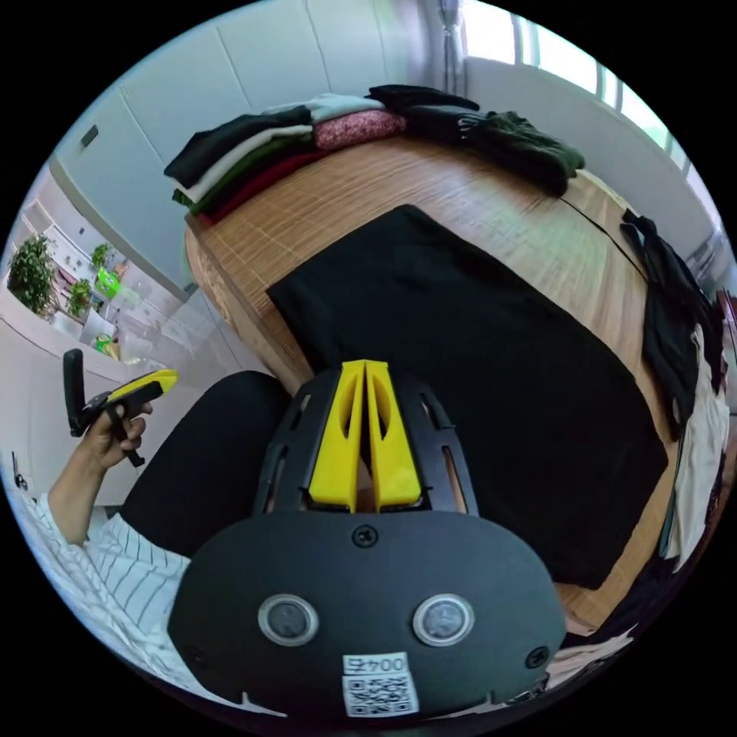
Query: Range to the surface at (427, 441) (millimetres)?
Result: about 74 millimetres
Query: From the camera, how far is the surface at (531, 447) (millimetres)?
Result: about 154 millimetres
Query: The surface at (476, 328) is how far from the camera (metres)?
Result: about 0.193 metres
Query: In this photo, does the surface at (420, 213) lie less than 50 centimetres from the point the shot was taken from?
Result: yes
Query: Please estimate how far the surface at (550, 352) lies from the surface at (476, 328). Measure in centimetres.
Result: about 8.7 centimetres
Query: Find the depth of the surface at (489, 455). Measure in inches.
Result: about 6.2 inches
